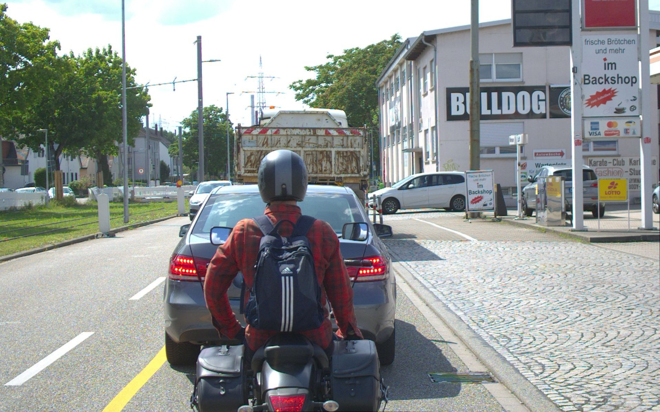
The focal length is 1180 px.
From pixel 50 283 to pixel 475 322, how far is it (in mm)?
7718

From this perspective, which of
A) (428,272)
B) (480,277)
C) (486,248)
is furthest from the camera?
(486,248)

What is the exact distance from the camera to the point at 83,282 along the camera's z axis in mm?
17330

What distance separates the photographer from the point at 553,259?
64.9 ft

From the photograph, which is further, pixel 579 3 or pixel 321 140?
pixel 579 3

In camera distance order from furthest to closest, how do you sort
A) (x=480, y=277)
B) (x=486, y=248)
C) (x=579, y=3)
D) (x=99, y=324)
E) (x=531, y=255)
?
1. (x=579, y=3)
2. (x=486, y=248)
3. (x=531, y=255)
4. (x=480, y=277)
5. (x=99, y=324)

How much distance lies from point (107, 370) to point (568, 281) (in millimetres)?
8123

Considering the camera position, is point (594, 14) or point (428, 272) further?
point (594, 14)

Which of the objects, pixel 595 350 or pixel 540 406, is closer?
pixel 540 406

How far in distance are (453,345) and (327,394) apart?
5959mm

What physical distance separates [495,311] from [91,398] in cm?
594

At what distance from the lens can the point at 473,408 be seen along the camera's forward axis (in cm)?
796

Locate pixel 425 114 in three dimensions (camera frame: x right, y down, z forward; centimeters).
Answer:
(498, -444, 6001)

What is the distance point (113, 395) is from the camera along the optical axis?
8311 mm

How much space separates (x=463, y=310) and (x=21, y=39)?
1919 inches

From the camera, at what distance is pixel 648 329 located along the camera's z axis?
439 inches

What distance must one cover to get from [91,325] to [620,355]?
5538 mm

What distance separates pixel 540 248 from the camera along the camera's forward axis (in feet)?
74.3

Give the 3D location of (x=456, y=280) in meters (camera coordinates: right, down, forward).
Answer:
(1.85, 1.12, 16.86)

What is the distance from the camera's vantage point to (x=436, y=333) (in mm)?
11740

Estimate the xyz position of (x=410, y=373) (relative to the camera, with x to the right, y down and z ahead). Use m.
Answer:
(0.67, 1.37, 9.46)

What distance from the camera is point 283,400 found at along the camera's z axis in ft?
16.1

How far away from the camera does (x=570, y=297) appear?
46.4ft
